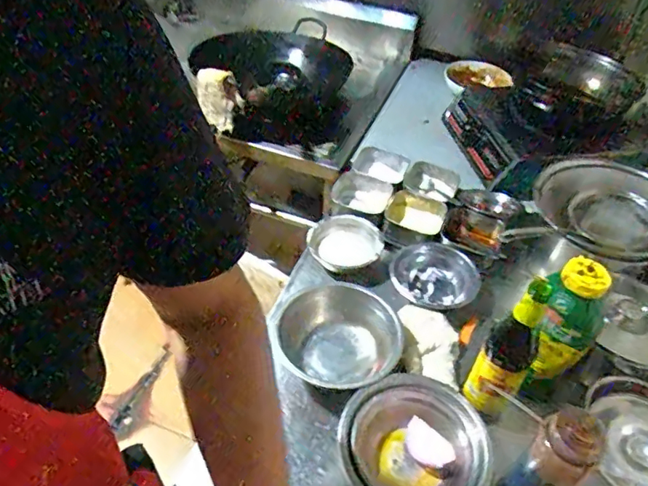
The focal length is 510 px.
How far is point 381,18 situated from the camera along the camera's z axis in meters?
1.738

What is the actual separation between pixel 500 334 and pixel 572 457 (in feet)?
0.953

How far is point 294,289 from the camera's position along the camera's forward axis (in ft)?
2.776

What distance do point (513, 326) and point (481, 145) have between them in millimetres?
589

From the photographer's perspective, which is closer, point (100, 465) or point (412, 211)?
point (100, 465)

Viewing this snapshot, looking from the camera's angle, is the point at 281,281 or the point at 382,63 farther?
the point at 382,63

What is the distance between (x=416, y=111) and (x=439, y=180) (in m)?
0.419

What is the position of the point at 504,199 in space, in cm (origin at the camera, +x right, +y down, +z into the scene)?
(38.5, -9.2, 108.1)

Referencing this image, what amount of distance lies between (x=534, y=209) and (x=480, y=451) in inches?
23.11

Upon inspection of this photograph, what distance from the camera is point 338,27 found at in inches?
74.50

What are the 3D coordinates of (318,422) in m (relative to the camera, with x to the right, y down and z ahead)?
(-0.006, 0.250, 0.719)

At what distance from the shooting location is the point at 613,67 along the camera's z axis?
1.158 m

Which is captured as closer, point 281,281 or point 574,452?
point 574,452

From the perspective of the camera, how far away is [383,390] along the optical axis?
68.5cm

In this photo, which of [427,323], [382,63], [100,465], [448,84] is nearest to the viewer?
[100,465]

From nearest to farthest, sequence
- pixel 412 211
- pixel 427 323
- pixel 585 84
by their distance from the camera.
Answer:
pixel 427 323 → pixel 412 211 → pixel 585 84

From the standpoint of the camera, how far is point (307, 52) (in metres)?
1.609

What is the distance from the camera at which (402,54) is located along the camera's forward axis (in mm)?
1705

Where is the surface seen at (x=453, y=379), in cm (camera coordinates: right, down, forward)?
(19.4, 20.4, 76.2)

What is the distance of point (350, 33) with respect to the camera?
1855 millimetres

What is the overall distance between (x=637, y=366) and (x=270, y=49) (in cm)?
131.9

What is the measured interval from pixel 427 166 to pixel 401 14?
0.788m

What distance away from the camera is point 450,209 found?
3.423ft
